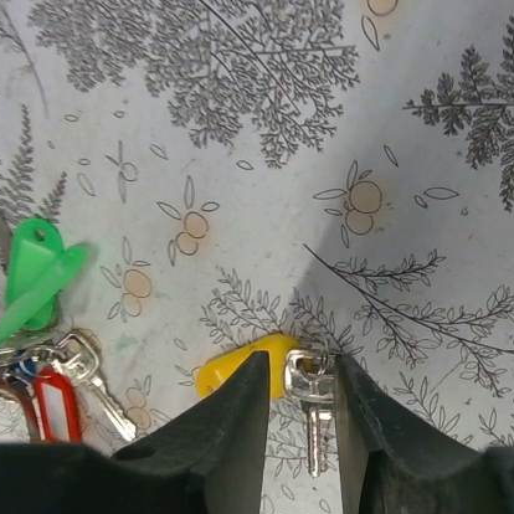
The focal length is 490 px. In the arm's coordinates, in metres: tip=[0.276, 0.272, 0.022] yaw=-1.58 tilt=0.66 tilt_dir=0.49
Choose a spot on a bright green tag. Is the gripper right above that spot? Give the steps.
Bright green tag: at (34, 276)
Spot straight below the gripper: (320, 343)
Gap right in the image ≈ -0.117 m
Gap up in the image ≈ 0.016 m
Image right, in the arm's axes = (cos(yaw), sin(yaw)) = (cos(-1.58), sin(-1.58)) = (-0.009, -1.000)
Image up, in the arm's axes = (-sin(yaw), cos(yaw)) = (1.000, -0.009)
Move = gap right * image right + gap up * image up = -0.117 * (-0.009, -1.000) + 0.016 * (1.000, -0.009) = (0.017, 0.117) m
Target = tip + move = (0.276, 0.272) + (0.017, 0.117) = (0.293, 0.389) m
Distance to move = sqrt(0.017^2 + 0.117^2) = 0.118 m
Lined up (within 0.02 m)? 0.118 >= 0.02, so no
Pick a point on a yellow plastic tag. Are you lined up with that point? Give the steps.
Yellow plastic tag: at (250, 361)
Spot straight below the gripper: (320, 343)
Gap right in the image ≈ -0.008 m
Gap up in the image ≈ 0.008 m, ignoring height (the point only appears below the landing spot because of the viewpoint)
Image right, in the arm's axes = (cos(yaw), sin(yaw)) = (cos(-1.58), sin(-1.58)) = (-0.009, -1.000)
Image up, in the arm's axes = (-sin(yaw), cos(yaw)) = (1.000, -0.009)
Move = gap right * image right + gap up * image up = -0.008 * (-0.009, -1.000) + 0.008 * (1.000, -0.009) = (0.008, 0.008) m
Target = tip + move = (0.276, 0.272) + (0.008, 0.008) = (0.284, 0.280) m
Distance to move = sqrt(0.008^2 + 0.008^2) = 0.011 m
Lined up (within 0.02 m)? 0.011 < 0.02, so yes
